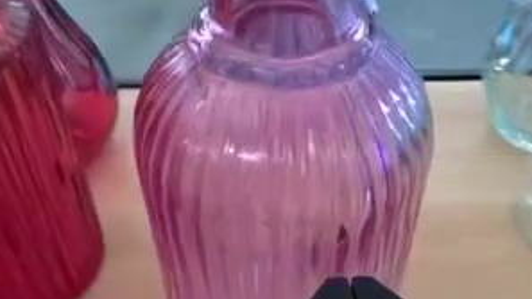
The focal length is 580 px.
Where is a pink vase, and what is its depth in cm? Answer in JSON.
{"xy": [278, 156], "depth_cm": 10.4}
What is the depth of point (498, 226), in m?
0.219
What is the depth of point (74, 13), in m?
2.214
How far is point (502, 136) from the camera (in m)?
0.253
